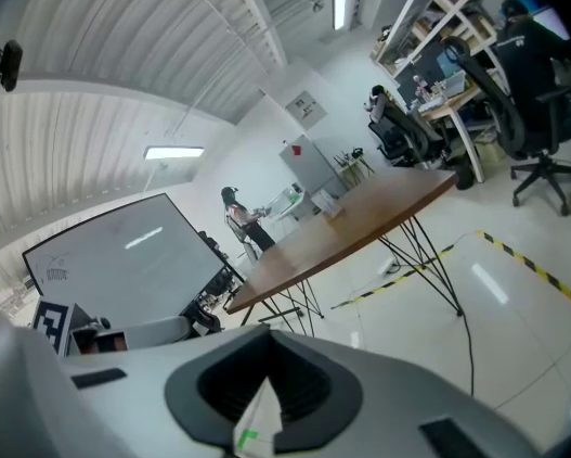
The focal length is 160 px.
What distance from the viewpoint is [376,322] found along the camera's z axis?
928mm

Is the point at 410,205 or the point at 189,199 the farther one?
the point at 189,199

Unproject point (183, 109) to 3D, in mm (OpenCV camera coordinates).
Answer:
(-1326, -1655, 1718)

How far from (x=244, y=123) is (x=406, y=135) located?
2878mm

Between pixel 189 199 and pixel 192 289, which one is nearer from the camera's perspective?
pixel 192 289

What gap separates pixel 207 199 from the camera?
3.708 meters

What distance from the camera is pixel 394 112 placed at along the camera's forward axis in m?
1.327

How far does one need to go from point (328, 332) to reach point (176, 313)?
1106 millimetres

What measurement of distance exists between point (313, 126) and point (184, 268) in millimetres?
2936

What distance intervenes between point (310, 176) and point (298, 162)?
29.4 cm

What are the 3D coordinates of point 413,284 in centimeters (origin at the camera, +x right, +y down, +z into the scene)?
(89.0, 36.7, 95.9)

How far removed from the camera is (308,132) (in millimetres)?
2734

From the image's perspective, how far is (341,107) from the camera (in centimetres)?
250.0

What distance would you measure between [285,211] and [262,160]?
1411 millimetres

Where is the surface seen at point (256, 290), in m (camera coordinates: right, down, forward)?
(-0.125, 0.267, 0.676)

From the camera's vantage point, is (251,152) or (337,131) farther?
(251,152)

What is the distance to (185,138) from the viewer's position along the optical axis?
248.6 centimetres

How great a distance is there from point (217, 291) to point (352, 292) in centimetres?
243.0

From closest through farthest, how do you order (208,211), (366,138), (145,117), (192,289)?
(192,289) → (145,117) → (366,138) → (208,211)

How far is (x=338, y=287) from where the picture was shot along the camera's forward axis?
1517mm

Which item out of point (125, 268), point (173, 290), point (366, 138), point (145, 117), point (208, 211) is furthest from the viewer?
point (208, 211)

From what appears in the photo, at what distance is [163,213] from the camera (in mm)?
1181

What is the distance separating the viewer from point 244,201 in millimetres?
3546
